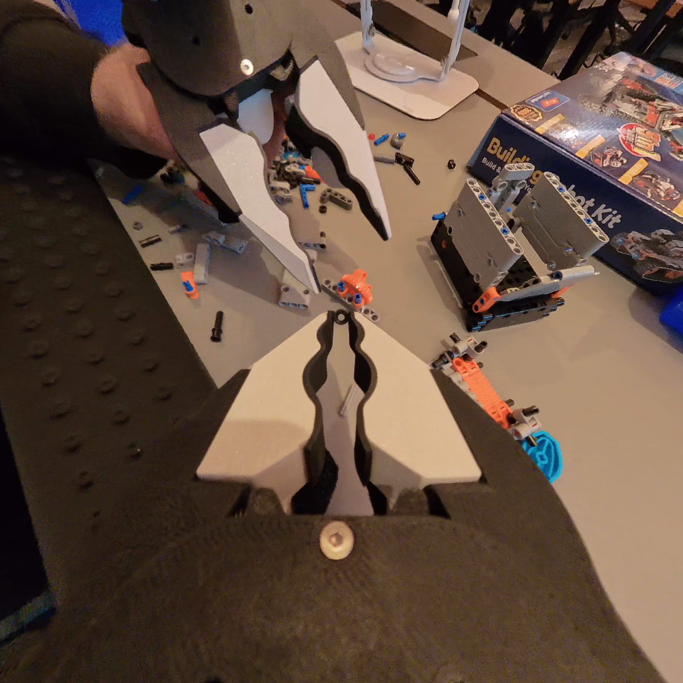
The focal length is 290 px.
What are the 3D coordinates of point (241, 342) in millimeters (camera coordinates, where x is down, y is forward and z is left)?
(0, 209, 73)

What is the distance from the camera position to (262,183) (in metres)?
0.16

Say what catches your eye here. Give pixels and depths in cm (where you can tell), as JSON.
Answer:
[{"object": "orange gear assembly", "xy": [354, 285], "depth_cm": 21.0}, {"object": "grey-and-black block model", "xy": [518, 250], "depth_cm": 18.0}, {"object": "black mat", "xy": [71, 295], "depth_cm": 19.0}, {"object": "dark blue kit box", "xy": [592, 128], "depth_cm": 27.9}, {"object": "orange-and-grey assembly", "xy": [480, 391], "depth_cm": 20.3}, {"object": "small black pin", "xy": [341, 316]}]

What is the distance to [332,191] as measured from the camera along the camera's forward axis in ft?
0.93

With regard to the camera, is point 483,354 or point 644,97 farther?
point 644,97

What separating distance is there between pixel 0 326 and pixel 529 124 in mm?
442

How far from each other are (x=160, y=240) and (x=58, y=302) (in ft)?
0.29

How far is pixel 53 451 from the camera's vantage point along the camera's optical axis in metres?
0.15

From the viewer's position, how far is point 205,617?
41 mm

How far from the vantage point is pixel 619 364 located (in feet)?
0.76

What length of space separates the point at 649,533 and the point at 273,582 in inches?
9.97

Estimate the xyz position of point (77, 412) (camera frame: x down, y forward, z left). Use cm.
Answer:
(3.9, 15.8, 14.6)

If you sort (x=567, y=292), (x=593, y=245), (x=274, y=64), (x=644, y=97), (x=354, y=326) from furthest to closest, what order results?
(x=644, y=97)
(x=567, y=292)
(x=593, y=245)
(x=274, y=64)
(x=354, y=326)

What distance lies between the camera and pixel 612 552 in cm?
17.1

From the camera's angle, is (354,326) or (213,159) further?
(213,159)

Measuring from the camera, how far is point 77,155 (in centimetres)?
24.0

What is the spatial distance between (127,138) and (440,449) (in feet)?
0.89

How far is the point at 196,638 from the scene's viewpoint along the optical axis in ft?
0.13
